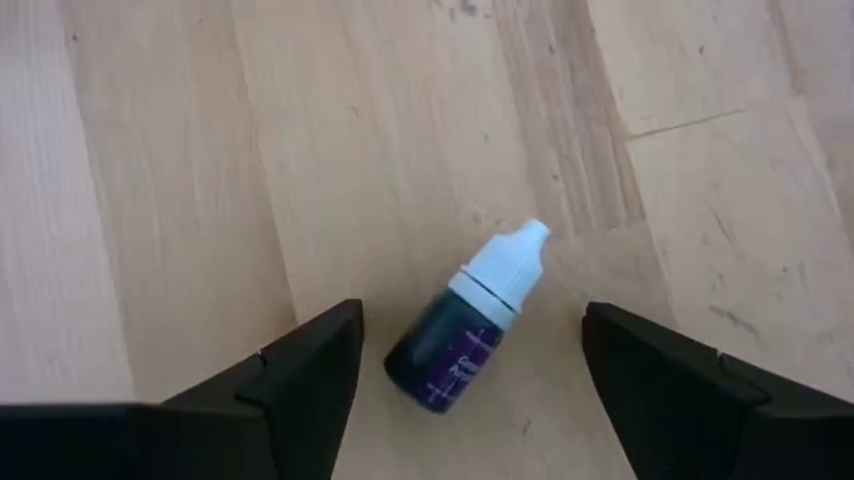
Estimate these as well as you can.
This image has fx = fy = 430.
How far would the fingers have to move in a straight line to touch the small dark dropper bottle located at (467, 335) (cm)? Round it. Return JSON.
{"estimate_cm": 1}

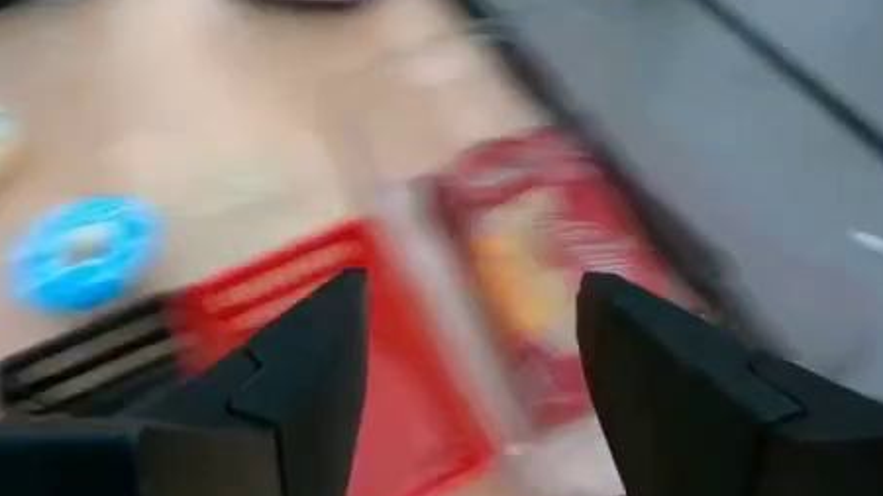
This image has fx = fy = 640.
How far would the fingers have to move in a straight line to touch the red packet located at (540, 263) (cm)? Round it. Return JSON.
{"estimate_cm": 26}

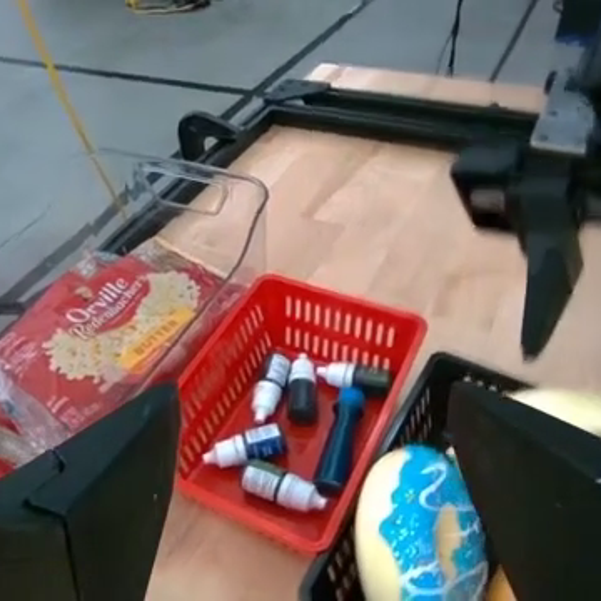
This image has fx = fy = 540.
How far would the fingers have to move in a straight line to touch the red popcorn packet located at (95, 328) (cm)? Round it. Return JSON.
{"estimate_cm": 26}

